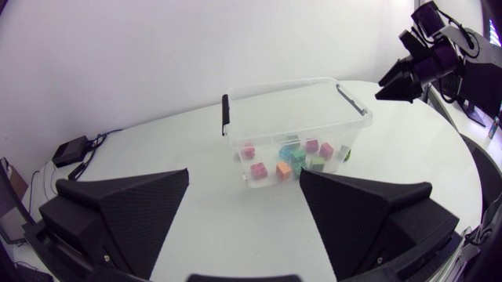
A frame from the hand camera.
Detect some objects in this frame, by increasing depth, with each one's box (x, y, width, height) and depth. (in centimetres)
1. green cube: [286, 135, 14, 14], 28.8 cm
2. red cube: [241, 143, 14, 17], 30.0 cm
3. red cube: [306, 139, 12, 14], 30.3 cm
4. blue block: [279, 146, 15, 15], 30.9 cm
5. green cube: [291, 149, 15, 15], 32.1 cm
6. red cube: [319, 143, 14, 18], 32.7 cm
7. red cube: [250, 162, 17, 17], 34.3 cm
8. green cube: [310, 157, 15, 15], 35.4 cm
9. green cube: [293, 161, 14, 18], 35.5 cm
10. orange cube: [276, 161, 16, 20], 35.6 cm
11. clear plastic storage box: [222, 78, 151, 109], 47.4 cm

